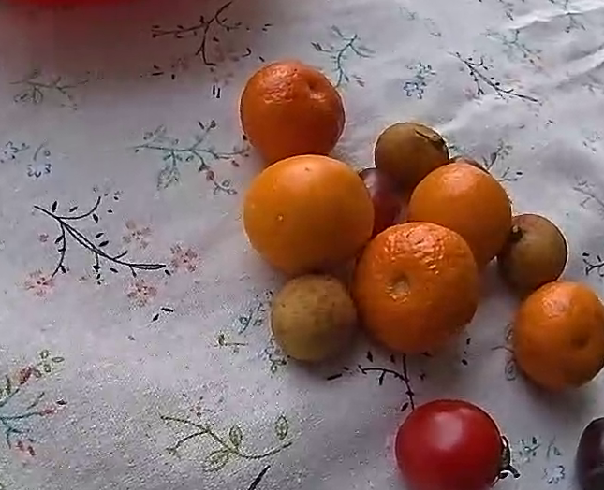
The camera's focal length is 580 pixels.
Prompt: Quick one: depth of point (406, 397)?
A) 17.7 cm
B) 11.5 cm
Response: A

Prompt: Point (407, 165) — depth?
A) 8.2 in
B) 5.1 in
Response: A

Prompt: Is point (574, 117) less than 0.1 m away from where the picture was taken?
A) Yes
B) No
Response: B

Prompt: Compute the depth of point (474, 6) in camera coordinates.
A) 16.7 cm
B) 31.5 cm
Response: B

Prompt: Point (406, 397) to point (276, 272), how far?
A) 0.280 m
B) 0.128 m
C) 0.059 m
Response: C

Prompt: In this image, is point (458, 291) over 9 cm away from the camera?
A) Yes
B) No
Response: A

